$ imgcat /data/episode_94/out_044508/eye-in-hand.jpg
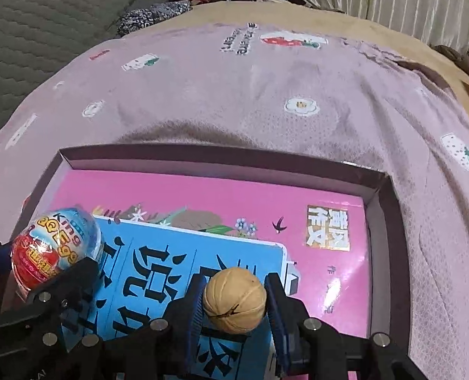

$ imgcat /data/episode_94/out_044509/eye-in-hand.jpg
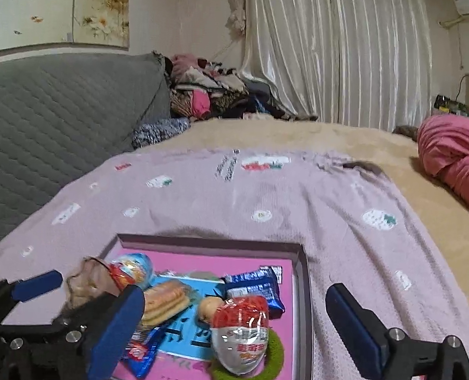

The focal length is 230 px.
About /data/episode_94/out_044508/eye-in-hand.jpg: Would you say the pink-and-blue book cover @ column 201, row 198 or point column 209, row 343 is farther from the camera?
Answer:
the pink-and-blue book cover @ column 201, row 198
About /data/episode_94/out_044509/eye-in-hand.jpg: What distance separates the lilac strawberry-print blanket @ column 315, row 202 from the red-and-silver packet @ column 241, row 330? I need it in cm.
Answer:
approximately 32 cm
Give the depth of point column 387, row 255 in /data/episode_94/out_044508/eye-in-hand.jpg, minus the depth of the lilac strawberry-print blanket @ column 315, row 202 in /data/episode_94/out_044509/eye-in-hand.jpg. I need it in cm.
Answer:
-31 cm
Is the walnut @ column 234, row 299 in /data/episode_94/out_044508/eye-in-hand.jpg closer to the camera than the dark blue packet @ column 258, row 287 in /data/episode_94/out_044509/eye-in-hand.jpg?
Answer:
yes
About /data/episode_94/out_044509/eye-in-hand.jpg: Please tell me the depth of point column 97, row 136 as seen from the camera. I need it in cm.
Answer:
approximately 90 cm
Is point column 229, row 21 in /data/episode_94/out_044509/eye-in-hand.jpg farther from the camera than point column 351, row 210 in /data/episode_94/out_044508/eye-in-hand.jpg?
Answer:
yes
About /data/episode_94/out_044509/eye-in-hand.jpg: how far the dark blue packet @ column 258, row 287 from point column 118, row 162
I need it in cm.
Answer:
approximately 74 cm
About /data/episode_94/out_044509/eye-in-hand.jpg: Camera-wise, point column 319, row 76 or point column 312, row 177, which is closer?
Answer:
point column 312, row 177
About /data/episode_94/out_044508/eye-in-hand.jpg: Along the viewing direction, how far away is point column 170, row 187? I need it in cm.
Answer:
approximately 18 cm
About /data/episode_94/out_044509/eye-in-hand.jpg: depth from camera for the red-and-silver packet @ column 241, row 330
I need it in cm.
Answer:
approximately 17 cm
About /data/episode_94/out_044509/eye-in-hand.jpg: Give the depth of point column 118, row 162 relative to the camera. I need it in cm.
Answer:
approximately 79 cm
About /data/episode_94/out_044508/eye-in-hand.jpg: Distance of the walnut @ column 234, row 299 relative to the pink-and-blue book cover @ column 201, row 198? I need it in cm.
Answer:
approximately 10 cm
